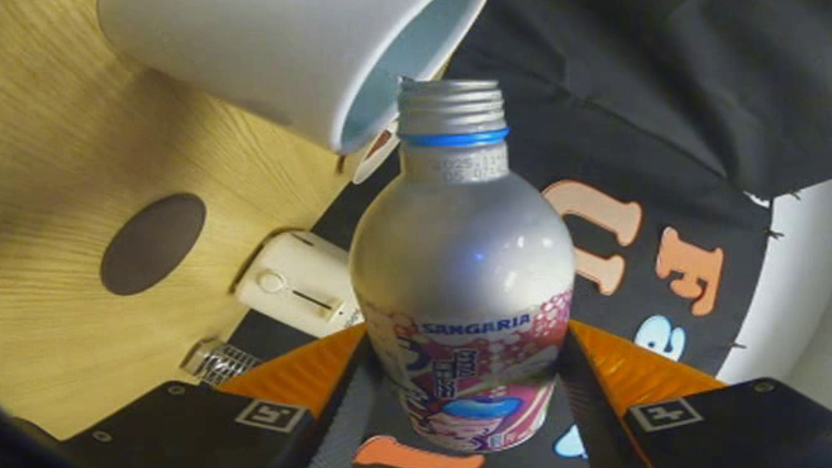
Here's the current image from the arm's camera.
Q1. The bottle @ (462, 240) narrower than 4 inches?
A1. yes

Q2. in the photo, does the bottle have to go down or up to get to the white cup?
A2. up

Q3. hey, in this photo is the bottle on the left or right side of the white cup?
A3. right

